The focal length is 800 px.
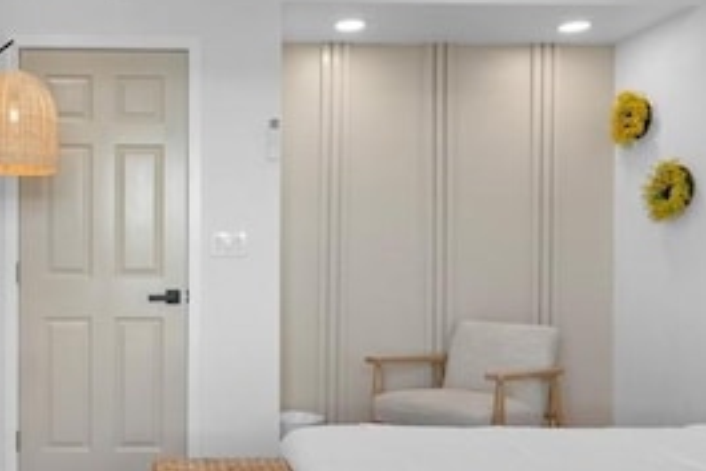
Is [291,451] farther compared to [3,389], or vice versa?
[3,389]

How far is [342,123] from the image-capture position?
14.2 feet

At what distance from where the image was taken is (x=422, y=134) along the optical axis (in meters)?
4.42

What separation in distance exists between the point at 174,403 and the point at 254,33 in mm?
1728

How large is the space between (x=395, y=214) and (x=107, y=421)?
1851 millimetres

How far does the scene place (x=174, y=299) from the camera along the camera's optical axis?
3.57m

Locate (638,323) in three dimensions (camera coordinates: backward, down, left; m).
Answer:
(-4.45, 0.46, -1.37)

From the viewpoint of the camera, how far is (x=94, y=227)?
11.5ft

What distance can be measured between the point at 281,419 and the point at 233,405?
28 centimetres

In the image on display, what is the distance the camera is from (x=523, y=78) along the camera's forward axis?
4.56 m

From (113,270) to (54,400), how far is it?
2.16 feet

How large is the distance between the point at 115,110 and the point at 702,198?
2654 millimetres

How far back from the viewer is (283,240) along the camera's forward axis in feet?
13.9

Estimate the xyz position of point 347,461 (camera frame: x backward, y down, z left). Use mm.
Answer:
(-2092, 588, 25)

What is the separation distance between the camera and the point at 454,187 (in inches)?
175

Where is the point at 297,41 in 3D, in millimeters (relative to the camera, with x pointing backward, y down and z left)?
(-4260, -1009, 320)

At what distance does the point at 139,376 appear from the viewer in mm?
3544

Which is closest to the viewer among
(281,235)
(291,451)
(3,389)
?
(291,451)

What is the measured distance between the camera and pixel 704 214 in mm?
4006

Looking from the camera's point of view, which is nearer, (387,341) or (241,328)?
(241,328)

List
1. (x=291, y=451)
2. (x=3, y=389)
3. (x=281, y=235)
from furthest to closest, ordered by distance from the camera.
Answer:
1. (x=281, y=235)
2. (x=3, y=389)
3. (x=291, y=451)

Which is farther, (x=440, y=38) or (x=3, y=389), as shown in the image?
(x=440, y=38)

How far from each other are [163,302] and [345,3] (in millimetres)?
1580
